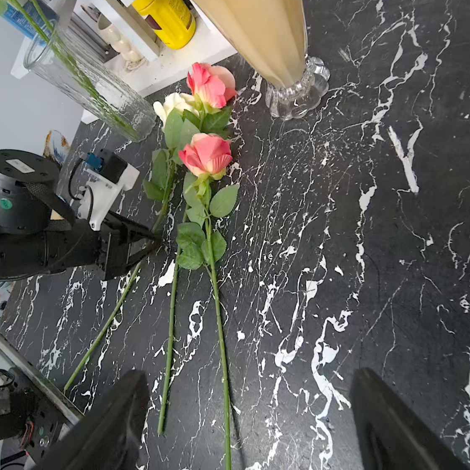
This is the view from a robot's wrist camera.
How far apart sideways are the gripper tips and the knobbly rose stem @ x=212, y=268, and in what direction in inches? Just the number. Count right as positive.

-2.0

What's the camera's distance to the knobbly rose stem @ x=212, y=268 in inches? Just the number.

14.7

